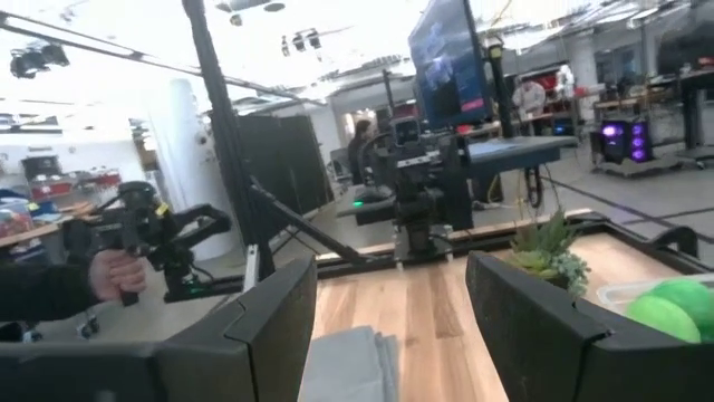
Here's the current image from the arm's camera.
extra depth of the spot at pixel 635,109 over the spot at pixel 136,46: 2.4 feet.
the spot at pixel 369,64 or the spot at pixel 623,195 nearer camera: The spot at pixel 623,195.
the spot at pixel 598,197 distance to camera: 11.9 feet.
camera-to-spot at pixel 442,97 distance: 4.2 feet.
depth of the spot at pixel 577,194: 12.6 feet.
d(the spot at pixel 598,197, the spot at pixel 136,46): 16.0 feet.
